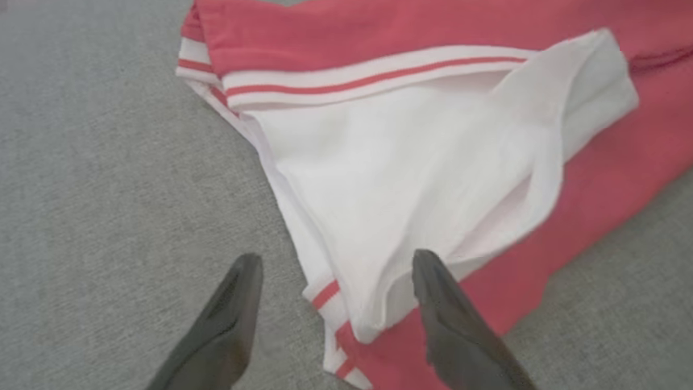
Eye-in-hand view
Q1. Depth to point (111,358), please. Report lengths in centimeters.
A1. It's roughly 13.0 cm from the lens.

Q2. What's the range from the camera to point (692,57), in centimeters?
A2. Somewhere near 18.7 cm.

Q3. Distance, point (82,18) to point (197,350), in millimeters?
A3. 264 mm

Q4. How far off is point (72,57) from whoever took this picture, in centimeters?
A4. That's 22.2 cm.

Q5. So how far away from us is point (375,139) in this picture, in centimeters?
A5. About 15.3 cm.

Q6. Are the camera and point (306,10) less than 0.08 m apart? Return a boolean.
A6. False

